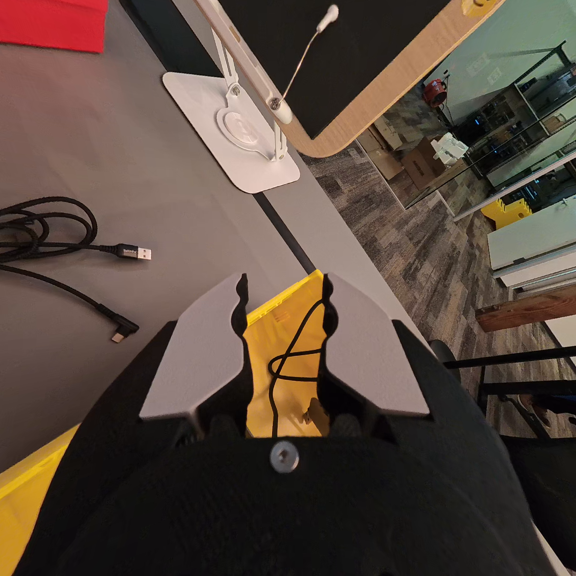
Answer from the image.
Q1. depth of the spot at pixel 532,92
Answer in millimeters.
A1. 4431mm from the camera.

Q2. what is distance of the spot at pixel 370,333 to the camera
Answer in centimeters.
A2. It's 8.7cm away.

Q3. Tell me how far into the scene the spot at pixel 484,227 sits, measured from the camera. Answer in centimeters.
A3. I'd say 402.3cm.

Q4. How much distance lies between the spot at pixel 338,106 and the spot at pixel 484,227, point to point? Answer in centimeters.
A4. Roughly 502.4cm.

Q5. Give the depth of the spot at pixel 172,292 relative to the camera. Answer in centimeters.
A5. About 27.0cm from the camera.

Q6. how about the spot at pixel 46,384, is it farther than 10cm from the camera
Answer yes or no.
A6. Yes

